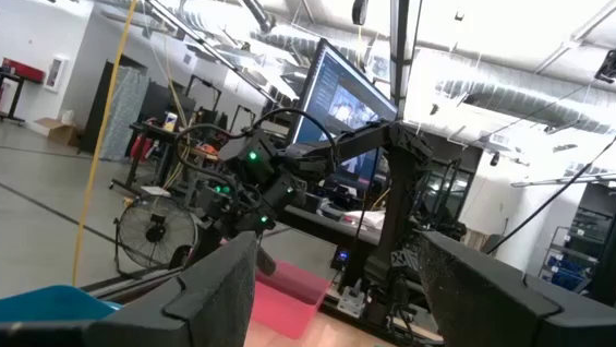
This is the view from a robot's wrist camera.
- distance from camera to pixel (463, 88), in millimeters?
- 4151 mm
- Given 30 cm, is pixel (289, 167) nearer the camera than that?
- No
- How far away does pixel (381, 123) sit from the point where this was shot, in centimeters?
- 64.9 cm
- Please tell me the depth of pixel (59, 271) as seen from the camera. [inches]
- 85.2 in
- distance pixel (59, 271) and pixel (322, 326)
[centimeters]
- 220.2 cm
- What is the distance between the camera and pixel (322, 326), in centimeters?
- 67.8 cm
